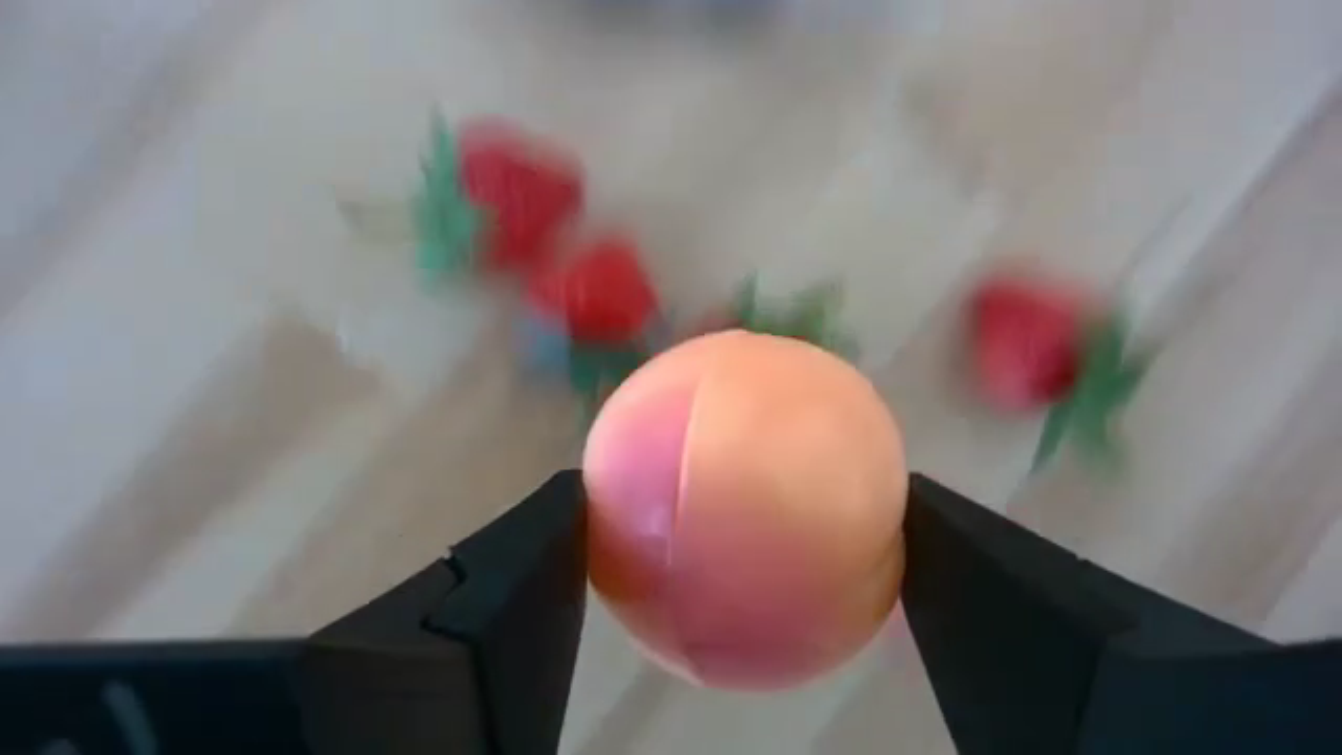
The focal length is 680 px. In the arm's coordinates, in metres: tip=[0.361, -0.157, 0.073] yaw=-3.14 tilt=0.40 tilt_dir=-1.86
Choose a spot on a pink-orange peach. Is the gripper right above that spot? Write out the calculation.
Pink-orange peach: pixel (743, 458)
Going straight down, the gripper lands at: (739, 502)
Error right in the picture ≈ -0.003 m
Error up in the picture ≈ 0.008 m
Picture right, in the arm's axes = (cos(yaw), sin(yaw)) = (cos(-3.14), sin(-3.14)) = (-1.000, -0.002)
Picture up, in the arm's axes = (-sin(yaw), cos(yaw)) = (0.002, -1.000)
Move = error right × picture right + error up × picture up = -0.003 × (-1.000, -0.002) + 0.008 × (0.002, -1.000) = (0.003, -0.008) m
Goal = tip + move = (0.361, -0.157) + (0.003, -0.008) = (0.364, -0.165) m
Length of the move = √(0.003² + (-0.008)²) = 0.009 m
Lined up (within 0.02 m)? 0.009 < 0.02, so yes
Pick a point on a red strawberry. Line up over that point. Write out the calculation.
Red strawberry: pixel (518, 177)
Going straight down, the gripper lands at: (739, 502)
Error right in the picture ≈ -0.042 m
Error up in the picture ≈ 0.072 m
Picture right, in the arm's axes = (cos(yaw), sin(yaw)) = (cos(-3.14), sin(-3.14)) = (-1.000, -0.002)
Picture up, in the arm's axes = (-sin(yaw), cos(yaw)) = (0.002, -1.000)
Move = error right × picture right + error up × picture up = -0.042 × (-1.000, -0.002) + 0.072 × (0.002, -1.000) = (0.042, -0.072) m
Goal = tip + move = (0.361, -0.157) + (0.042, -0.072) = (0.403, -0.229) m
Length of the move = √(0.042² + (-0.072)²) = 0.083 m
Lined up already (within 0.02 m)? 0.083 ≥ 0.02, so no
